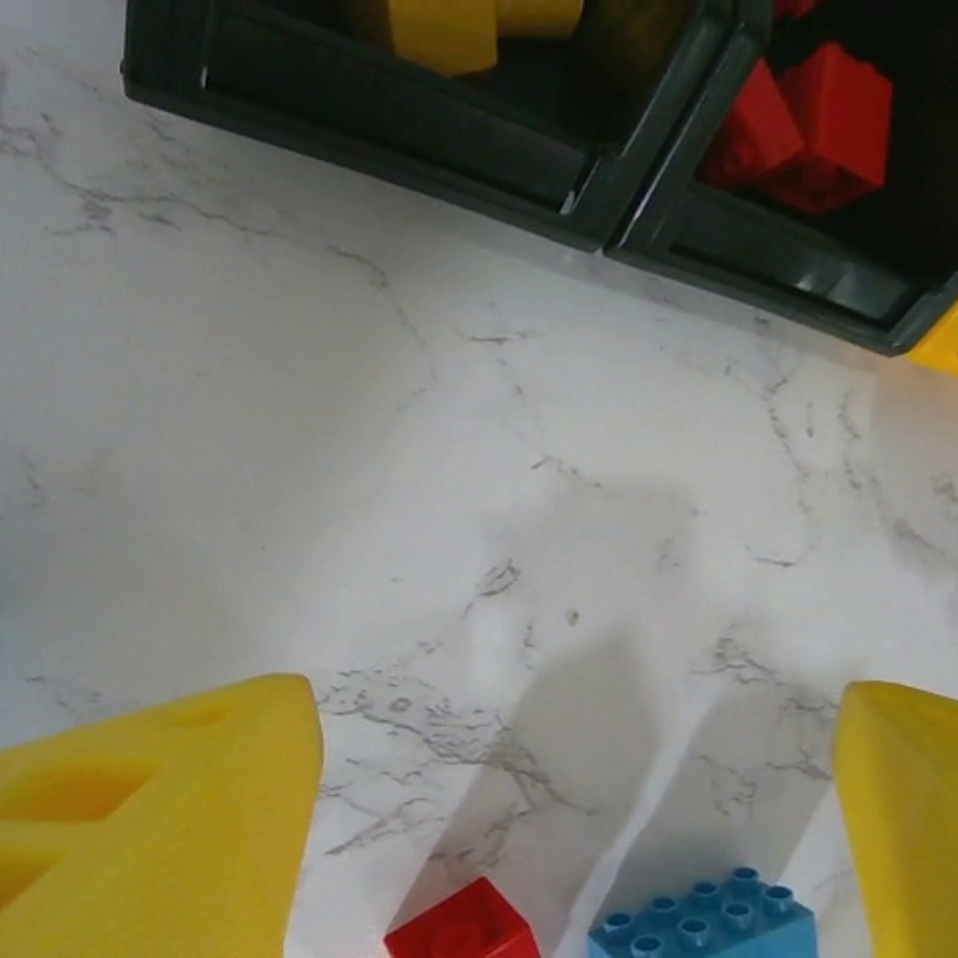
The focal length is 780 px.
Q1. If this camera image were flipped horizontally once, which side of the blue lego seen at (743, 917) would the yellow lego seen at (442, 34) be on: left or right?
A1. right

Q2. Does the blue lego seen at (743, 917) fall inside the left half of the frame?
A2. no

